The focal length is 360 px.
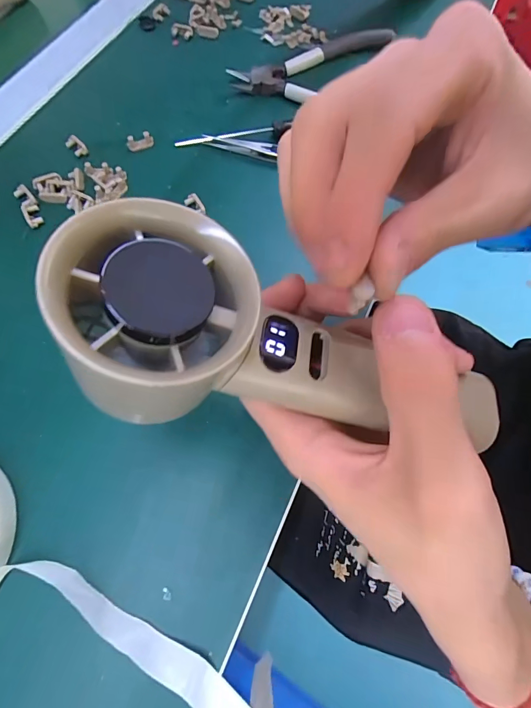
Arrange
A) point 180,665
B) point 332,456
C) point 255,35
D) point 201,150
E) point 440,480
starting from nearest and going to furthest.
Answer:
point 440,480
point 332,456
point 180,665
point 201,150
point 255,35

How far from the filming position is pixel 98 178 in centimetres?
25.5

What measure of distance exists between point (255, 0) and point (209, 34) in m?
0.068

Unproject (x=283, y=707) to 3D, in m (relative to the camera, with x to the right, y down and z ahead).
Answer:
(0.030, 0.604, 0.614)

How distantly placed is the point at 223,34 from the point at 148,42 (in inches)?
2.68

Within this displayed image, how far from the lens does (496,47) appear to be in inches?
3.94

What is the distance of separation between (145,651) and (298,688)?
2.569ft

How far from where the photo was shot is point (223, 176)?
28.4cm

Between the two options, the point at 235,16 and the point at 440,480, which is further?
the point at 235,16

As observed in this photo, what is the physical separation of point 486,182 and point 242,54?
0.981ft

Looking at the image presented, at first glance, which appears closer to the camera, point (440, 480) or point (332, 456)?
point (440, 480)

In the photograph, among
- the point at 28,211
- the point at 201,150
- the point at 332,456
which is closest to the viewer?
the point at 332,456

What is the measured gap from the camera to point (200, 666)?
0.159 m

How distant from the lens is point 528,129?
11.6 cm

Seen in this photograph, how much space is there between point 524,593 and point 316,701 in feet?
2.580

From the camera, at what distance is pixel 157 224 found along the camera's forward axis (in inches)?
4.43

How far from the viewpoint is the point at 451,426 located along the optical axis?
98 millimetres

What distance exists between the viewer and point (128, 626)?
16.3 centimetres

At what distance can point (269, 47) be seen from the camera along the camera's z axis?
32.1 centimetres

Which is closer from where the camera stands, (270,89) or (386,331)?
(386,331)

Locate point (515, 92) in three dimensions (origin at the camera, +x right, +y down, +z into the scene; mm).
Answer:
(76, -79, 109)

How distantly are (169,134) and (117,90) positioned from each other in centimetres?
6.9

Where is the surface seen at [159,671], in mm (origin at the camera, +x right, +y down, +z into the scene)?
(-45, 135, 153)
